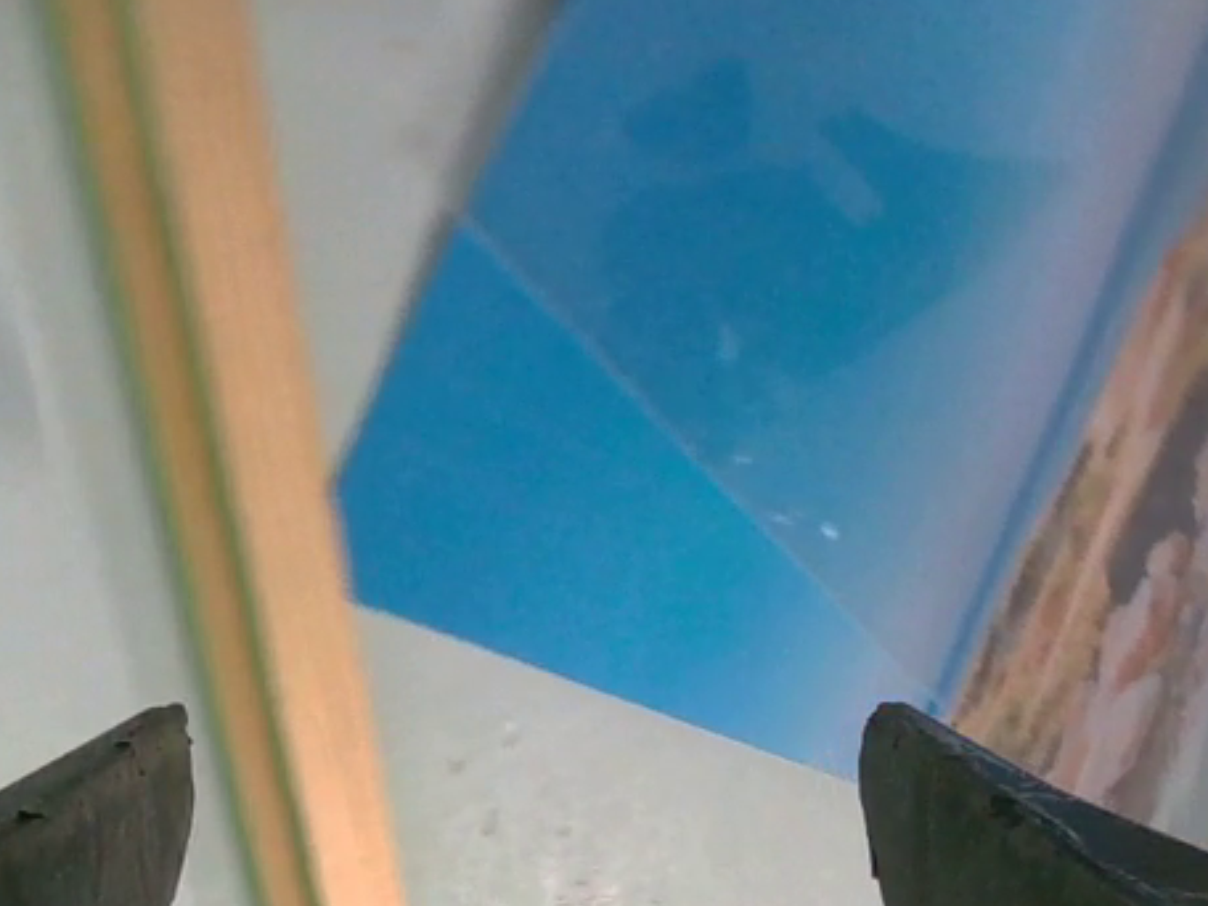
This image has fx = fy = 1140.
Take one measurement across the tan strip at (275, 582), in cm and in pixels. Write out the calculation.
True span ≈ 2.5 cm
Opposite edges: (192, 598), (343, 570)
Span in pixels = √((343 - 192)² + (598 - 570)²) = 154 px
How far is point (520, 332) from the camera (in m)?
0.206
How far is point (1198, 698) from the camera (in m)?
0.443
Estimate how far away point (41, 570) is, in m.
0.168
